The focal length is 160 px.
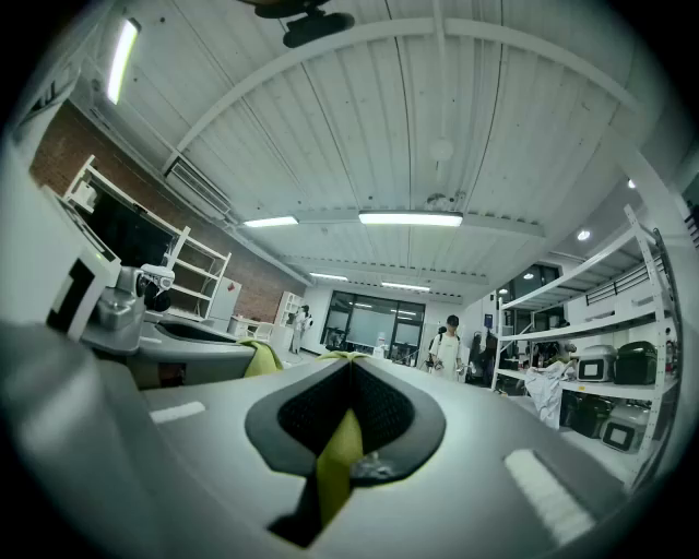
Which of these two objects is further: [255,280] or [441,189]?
[255,280]

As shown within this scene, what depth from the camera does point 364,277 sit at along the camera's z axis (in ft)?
15.98

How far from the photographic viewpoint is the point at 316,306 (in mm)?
5767

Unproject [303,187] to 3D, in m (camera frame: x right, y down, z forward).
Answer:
(-0.689, -1.236, 2.039)

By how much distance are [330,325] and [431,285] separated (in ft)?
11.22

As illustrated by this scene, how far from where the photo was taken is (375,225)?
8.296 ft

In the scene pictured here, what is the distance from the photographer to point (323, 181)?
189.1 cm

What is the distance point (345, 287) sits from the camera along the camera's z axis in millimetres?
5546

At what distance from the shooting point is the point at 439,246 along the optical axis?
258.3 cm

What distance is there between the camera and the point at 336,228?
285.1 centimetres

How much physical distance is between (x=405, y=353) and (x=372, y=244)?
3.60 m

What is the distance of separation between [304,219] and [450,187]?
2.08m

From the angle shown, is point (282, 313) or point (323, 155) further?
point (282, 313)

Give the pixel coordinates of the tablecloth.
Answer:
(340,458)

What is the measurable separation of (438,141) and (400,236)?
175.8cm

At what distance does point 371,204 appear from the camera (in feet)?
6.93

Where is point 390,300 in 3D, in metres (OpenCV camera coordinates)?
(1.208, 0.764, 5.270)

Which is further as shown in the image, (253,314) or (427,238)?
(253,314)
